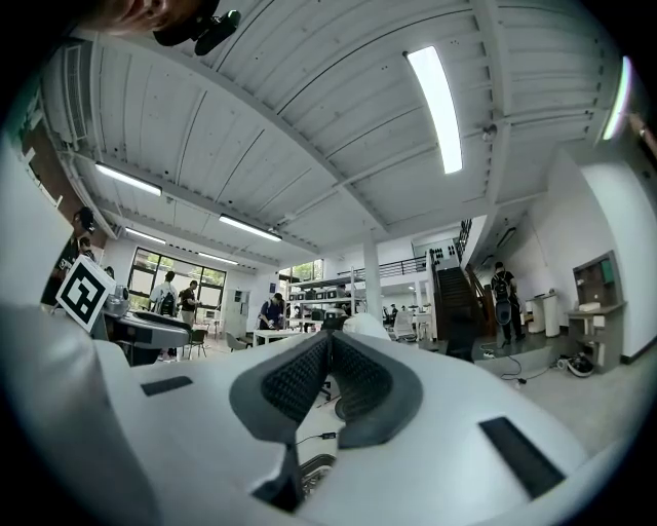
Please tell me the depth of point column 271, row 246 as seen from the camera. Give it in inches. 162.9 inches
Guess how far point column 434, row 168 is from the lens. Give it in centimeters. 168.9 centimeters
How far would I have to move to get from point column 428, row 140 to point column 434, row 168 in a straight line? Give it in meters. 0.483 meters
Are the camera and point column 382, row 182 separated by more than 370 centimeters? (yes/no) no
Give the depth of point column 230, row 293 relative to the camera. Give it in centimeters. 516.2 centimeters
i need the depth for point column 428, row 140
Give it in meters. 1.325 meters
